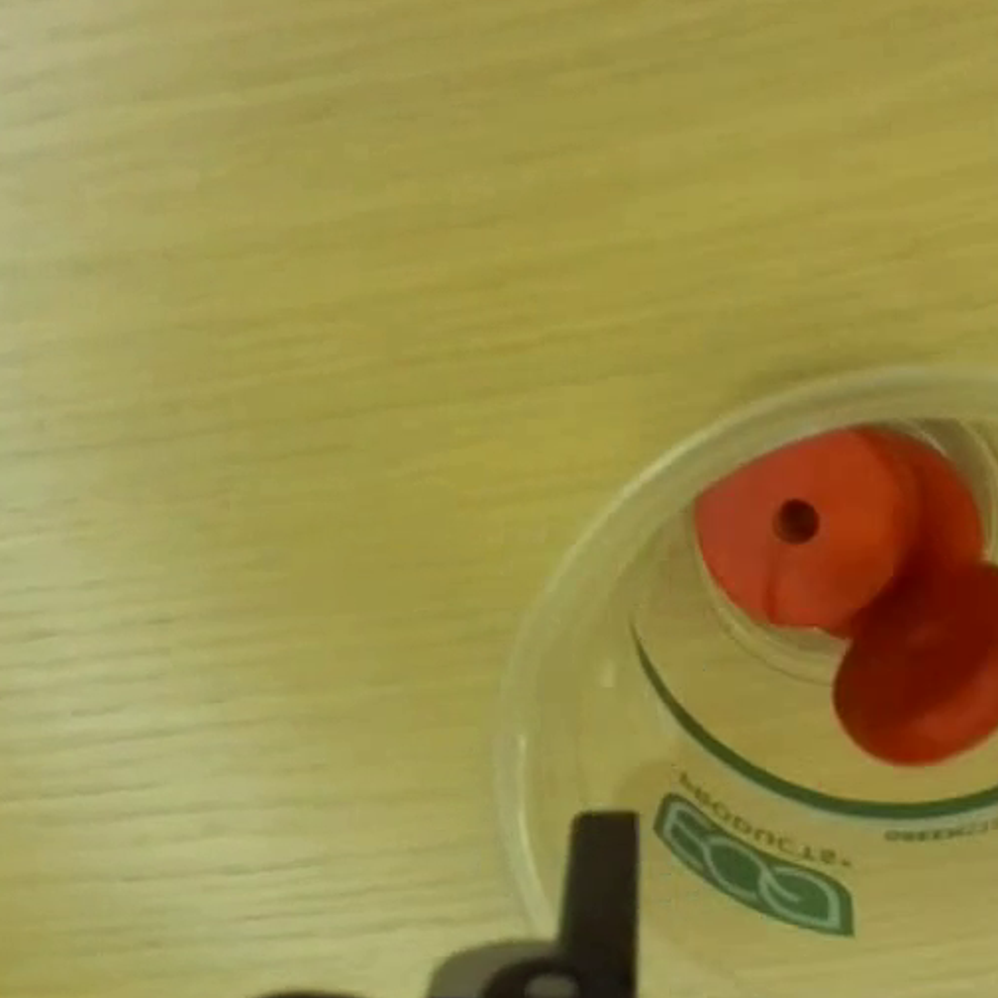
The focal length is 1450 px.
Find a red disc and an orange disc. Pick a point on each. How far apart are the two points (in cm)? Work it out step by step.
Red disc: at (943, 664), depth ≈ 23.7 cm
Orange disc: at (810, 521), depth ≈ 24.2 cm
Gap across the image ≈ 3.2 cm
Depth gap = 24.2 - 23.7 = 0.5 cm
Straight-line distance = √(gap across the image² + depth gap²) = √(3.2² + 0.5²) = 3.2 cm
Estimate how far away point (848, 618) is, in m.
0.249
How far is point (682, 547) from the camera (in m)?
0.261
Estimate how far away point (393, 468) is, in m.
0.261
